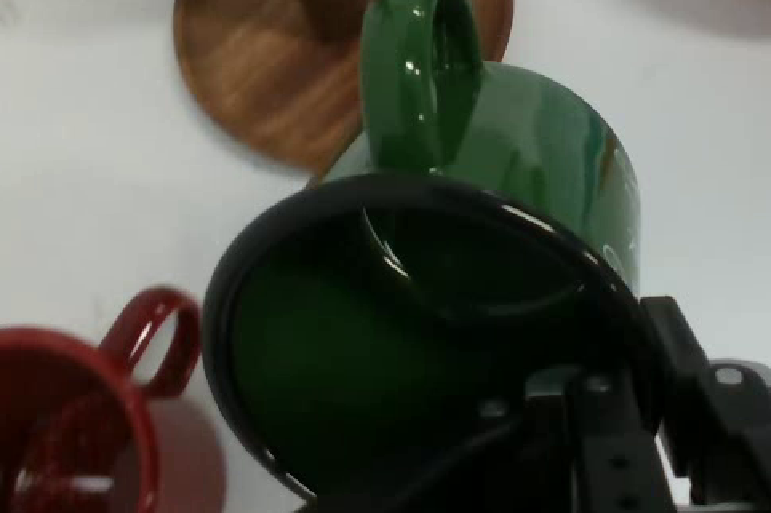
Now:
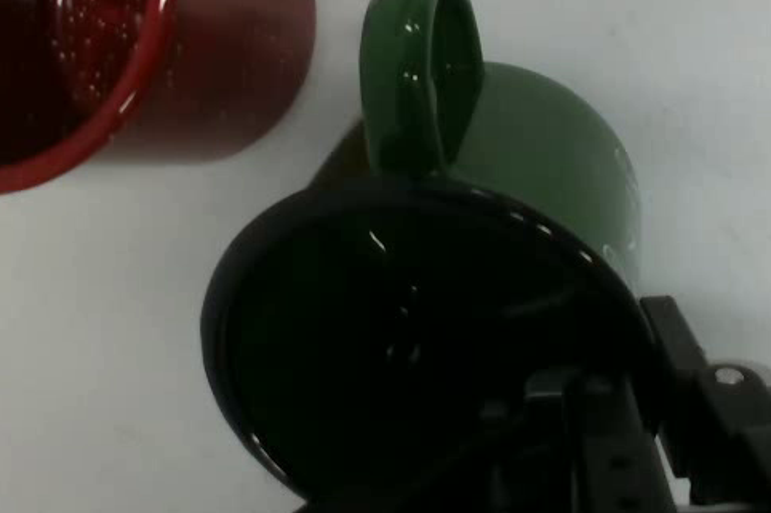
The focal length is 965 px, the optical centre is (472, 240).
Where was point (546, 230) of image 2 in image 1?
moved
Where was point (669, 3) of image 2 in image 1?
hidden
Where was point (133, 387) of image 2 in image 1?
out of view
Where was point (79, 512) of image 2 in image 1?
out of view
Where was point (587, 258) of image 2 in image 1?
moved
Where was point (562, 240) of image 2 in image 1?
moved
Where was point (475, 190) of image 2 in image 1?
moved
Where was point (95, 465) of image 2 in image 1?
out of view
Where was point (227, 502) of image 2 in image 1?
out of view
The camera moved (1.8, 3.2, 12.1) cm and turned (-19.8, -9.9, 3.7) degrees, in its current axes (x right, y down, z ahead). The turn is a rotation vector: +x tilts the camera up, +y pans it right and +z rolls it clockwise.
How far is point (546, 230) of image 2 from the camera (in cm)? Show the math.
In image 1: it moved, so can't triangulate
Estimated depth: about 15.9 cm
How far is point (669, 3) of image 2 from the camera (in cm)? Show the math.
In image 1: hidden, so can't triangulate
Estimated depth: about 25.2 cm
